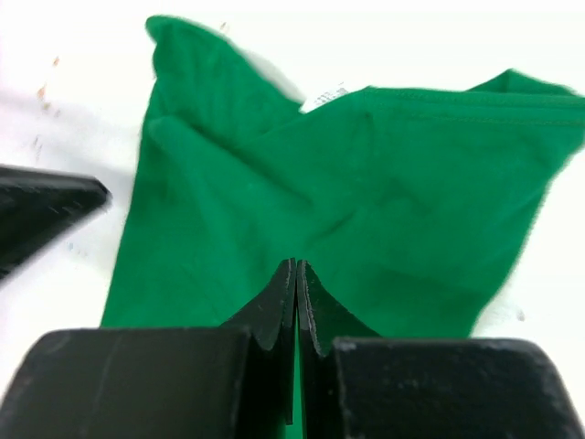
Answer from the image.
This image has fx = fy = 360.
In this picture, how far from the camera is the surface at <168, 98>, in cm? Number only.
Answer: 23.9
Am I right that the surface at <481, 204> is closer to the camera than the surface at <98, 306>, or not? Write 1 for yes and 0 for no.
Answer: 1
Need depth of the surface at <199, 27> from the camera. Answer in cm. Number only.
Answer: 22.4
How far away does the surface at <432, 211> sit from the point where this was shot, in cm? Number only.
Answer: 17.9
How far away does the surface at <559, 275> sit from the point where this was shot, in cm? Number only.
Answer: 17.1
